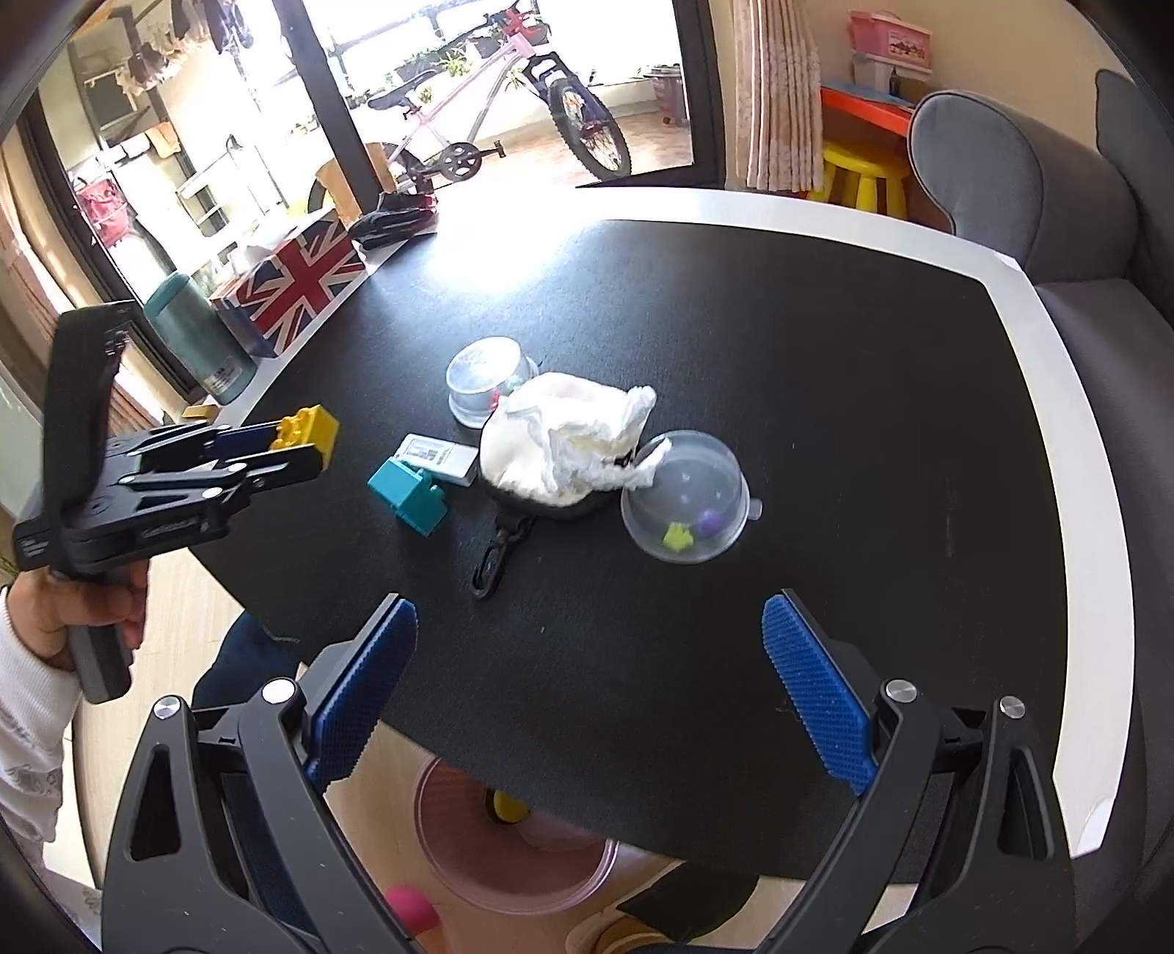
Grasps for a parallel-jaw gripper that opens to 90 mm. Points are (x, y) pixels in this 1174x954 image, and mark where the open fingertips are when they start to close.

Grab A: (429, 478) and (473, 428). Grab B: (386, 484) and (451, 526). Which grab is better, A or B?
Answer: B

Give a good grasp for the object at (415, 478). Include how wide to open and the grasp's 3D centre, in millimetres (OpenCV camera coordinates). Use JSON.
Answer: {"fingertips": [[392, 536], [442, 471]], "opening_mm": 45, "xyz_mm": [-92, 15, 233]}

